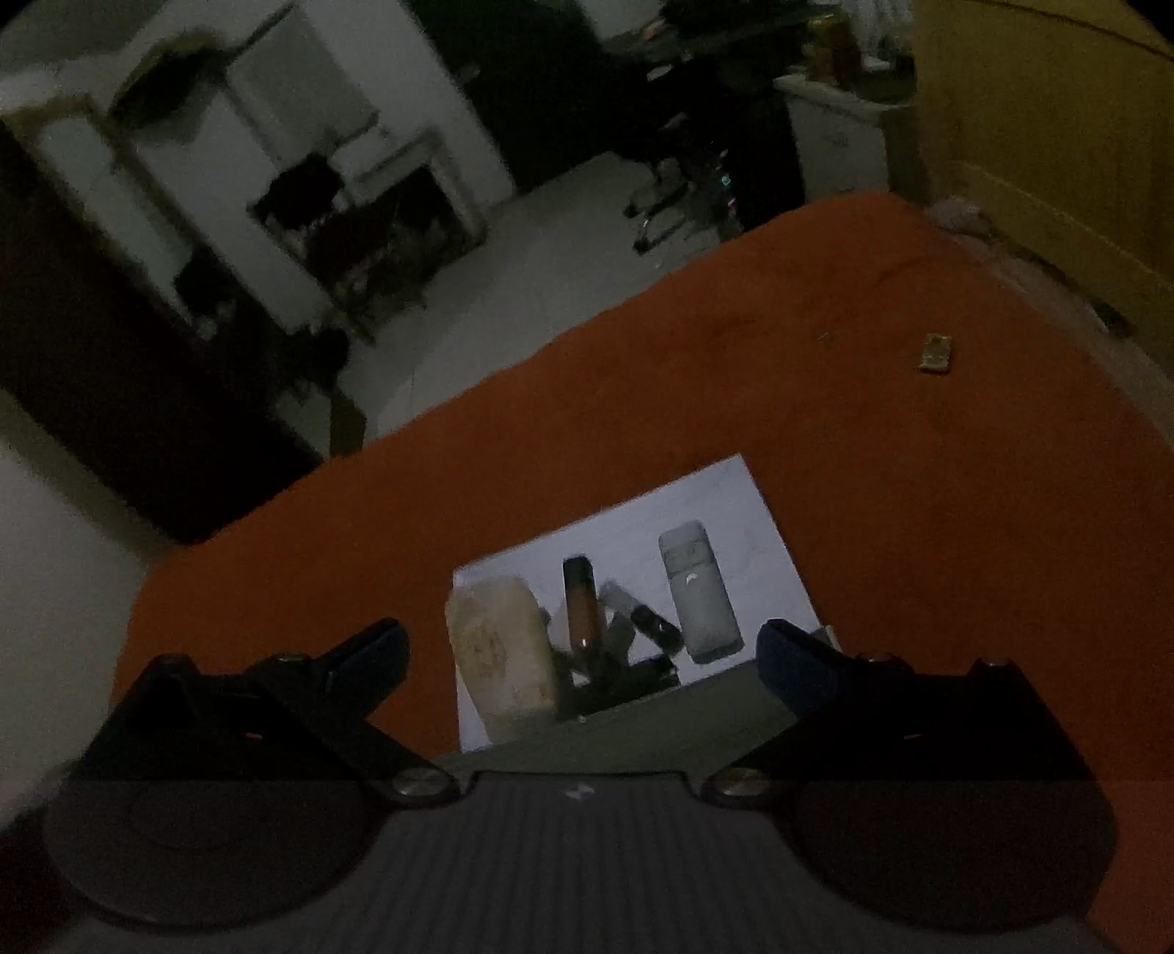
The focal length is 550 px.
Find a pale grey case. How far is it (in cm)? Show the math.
Pixel: (698, 595)
Edge pixels: (673, 600), (725, 584)
Apparent size = √((725 - 673)² + (600 - 584)²) = 54 px
Physical size ≈ 5.3 cm
Depth = focal length · physical size / apparent size = 550 · 5.3 / 54 = 54.0 cm
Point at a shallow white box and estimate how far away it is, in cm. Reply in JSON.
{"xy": [756, 514], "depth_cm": 54.3}
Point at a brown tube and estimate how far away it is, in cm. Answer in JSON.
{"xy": [582, 610], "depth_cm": 52.1}
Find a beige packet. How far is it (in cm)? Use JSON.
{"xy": [500, 654], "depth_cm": 51.9}
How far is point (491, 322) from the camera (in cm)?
224.9
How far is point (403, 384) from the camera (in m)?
2.292
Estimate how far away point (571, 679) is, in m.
0.519
